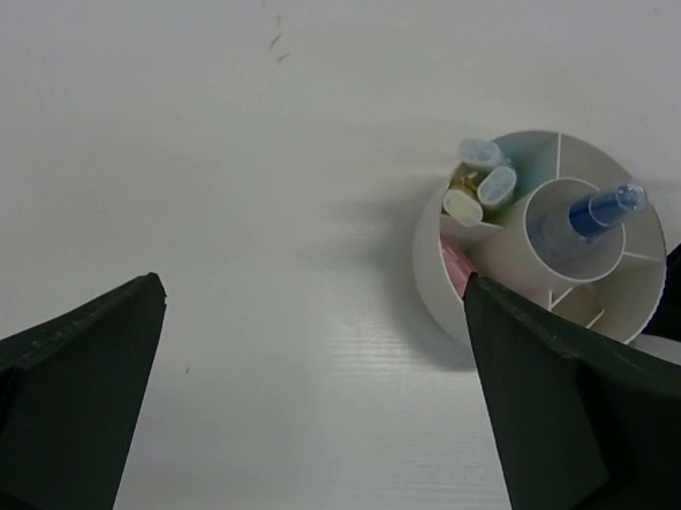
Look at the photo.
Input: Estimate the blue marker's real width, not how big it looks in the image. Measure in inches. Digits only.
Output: 0.8
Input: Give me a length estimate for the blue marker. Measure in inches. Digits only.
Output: 1.7
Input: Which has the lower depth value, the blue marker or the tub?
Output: blue marker
